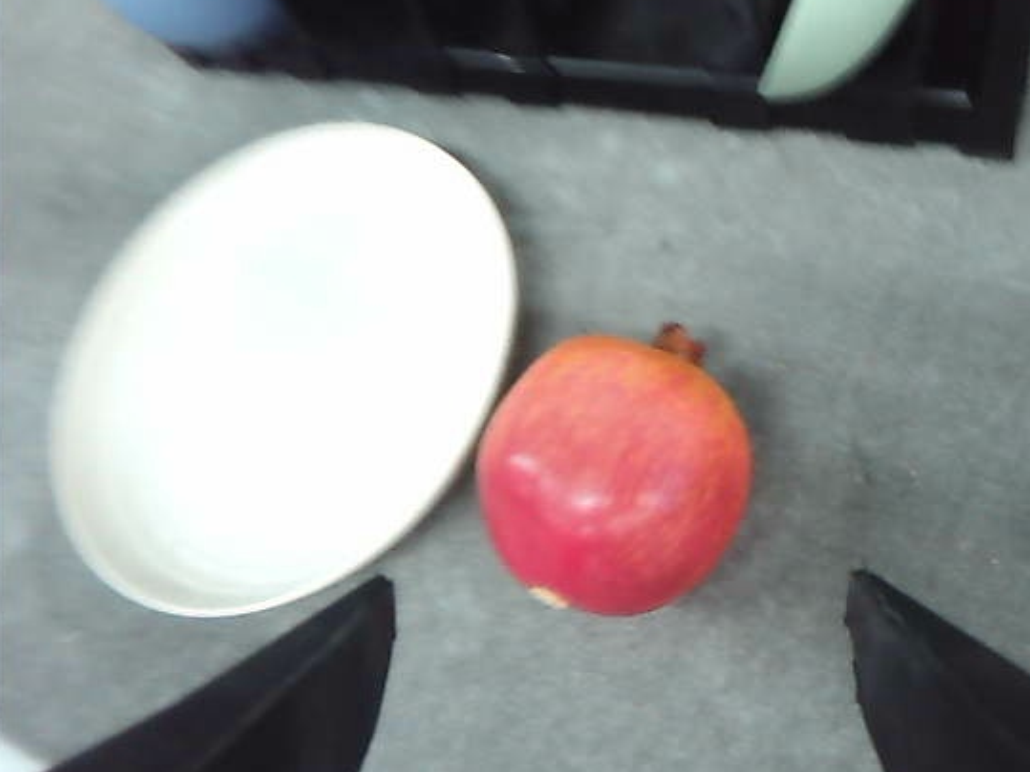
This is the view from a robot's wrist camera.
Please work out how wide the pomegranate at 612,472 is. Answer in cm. 7.5
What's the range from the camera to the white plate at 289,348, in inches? 14.0
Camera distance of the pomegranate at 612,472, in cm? 21.6
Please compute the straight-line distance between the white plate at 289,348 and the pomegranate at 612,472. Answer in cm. 19.8
